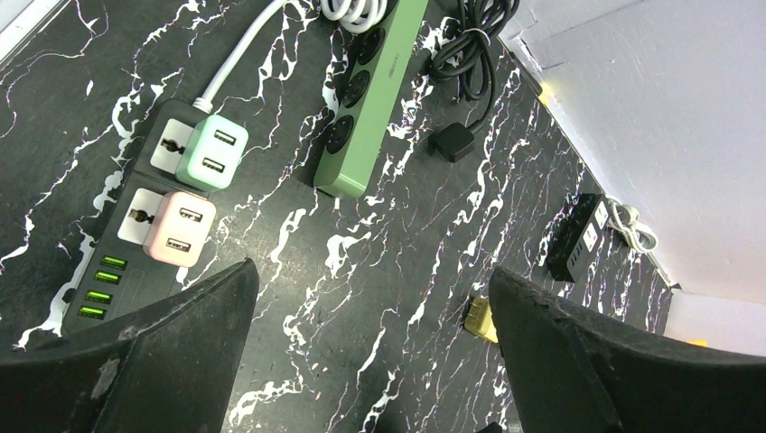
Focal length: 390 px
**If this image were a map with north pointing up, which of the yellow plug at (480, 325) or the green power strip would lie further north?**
The green power strip.

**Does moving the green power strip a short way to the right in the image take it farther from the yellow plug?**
No.

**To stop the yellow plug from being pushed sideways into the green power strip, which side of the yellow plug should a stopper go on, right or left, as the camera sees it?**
Left.

